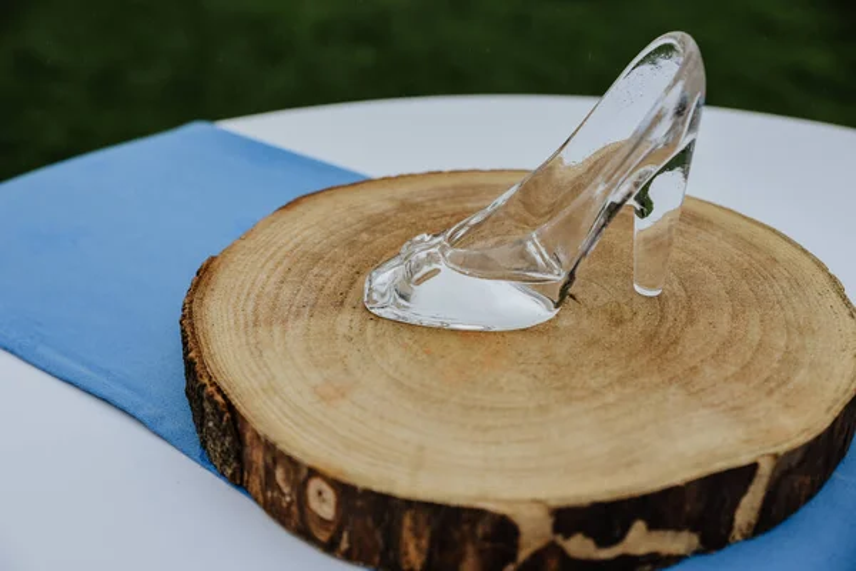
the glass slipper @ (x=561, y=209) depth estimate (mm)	626
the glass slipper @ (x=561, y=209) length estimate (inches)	6
